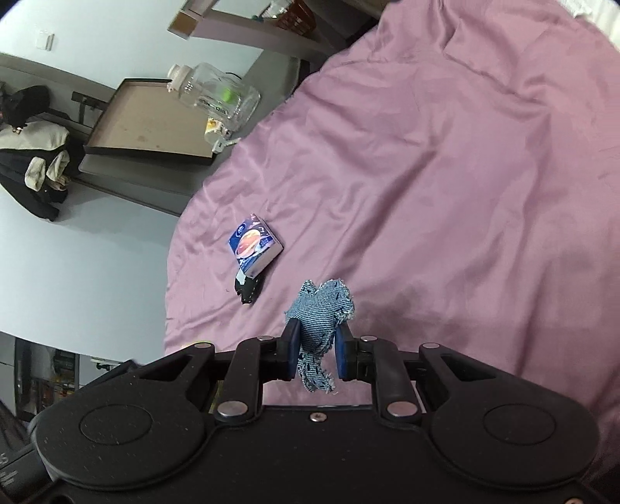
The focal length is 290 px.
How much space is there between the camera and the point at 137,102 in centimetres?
70.3

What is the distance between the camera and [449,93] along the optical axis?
191 mm

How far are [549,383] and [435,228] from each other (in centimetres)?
12.6

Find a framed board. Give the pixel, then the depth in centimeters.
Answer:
[151, 120], 69.9 centimeters

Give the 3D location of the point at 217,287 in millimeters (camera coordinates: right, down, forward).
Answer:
(-150, 47, 413)

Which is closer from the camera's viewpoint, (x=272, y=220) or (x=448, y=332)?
(x=448, y=332)

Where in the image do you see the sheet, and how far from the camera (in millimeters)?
[446,175], 188 millimeters

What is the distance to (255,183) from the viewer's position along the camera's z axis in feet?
1.268

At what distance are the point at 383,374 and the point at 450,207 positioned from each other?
0.145 metres

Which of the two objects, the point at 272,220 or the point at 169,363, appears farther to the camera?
the point at 272,220

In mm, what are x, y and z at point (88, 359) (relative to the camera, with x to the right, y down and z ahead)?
(-1954, 882, 1775)

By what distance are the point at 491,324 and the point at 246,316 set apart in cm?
26.4

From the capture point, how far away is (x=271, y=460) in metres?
0.042

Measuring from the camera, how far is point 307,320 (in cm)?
13.9

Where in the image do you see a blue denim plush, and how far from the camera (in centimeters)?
(320, 314), 13.7 centimeters

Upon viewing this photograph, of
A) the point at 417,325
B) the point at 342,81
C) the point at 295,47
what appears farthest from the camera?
the point at 295,47

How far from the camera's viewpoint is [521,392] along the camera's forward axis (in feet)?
0.173

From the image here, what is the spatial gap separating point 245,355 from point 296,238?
214 millimetres

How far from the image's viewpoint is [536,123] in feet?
0.436

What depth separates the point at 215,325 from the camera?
391 millimetres

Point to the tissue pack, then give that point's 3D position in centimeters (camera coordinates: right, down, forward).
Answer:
(256, 242), at (-6.8, -1.4, 31.4)
